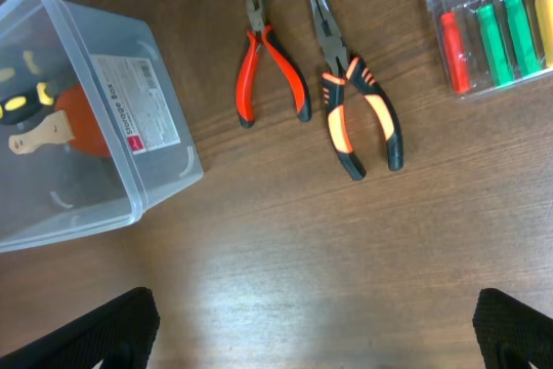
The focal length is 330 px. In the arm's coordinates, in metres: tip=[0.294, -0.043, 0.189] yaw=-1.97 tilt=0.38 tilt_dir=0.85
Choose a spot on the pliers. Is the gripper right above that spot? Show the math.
Pliers: pixel (348, 67)
Where the gripper would land: (400, 161)
Gap right in the image ≈ -0.043 m
Gap up in the image ≈ 0.070 m
Image right, in the arm's axes = (cos(yaw), sin(yaw)) = (cos(-1.97), sin(-1.97)) = (-0.389, -0.921)
Image up, in the arm's axes = (-sin(yaw), cos(yaw)) = (0.921, -0.389)
Move = gap right × image right + gap up × image up = -0.043 × (-0.389, -0.921) + 0.070 × (0.921, -0.389) = (0.081, 0.012) m
New position = tip + move = (0.294, -0.043) + (0.081, 0.012) = (0.375, -0.031) m
Length of the move = √(0.081² + 0.012²) = 0.082 m
Lined up (within 0.02 m)? 0.082 ≥ 0.02, so no
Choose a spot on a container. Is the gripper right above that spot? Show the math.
Container: pixel (505, 41)
Where the gripper would land: (400, 161)
Gap right in the image ≈ 0.060 m
Gap up in the image ≈ 0.086 m
Image right, in the arm's axes = (cos(yaw), sin(yaw)) = (cos(-1.97), sin(-1.97)) = (-0.389, -0.921)
Image up, in the arm's axes = (-sin(yaw), cos(yaw)) = (0.921, -0.389)
Move = gap right × image right + gap up × image up = 0.060 × (-0.389, -0.921) + 0.086 × (0.921, -0.389) = (0.056, -0.089) m
New position = tip + move = (0.294, -0.043) + (0.056, -0.089) = (0.350, -0.132) m
Length of the move = √(0.056² + (-0.089)²) = 0.105 m
Lined up (within 0.02 m)? 0.105 ≥ 0.02, so no
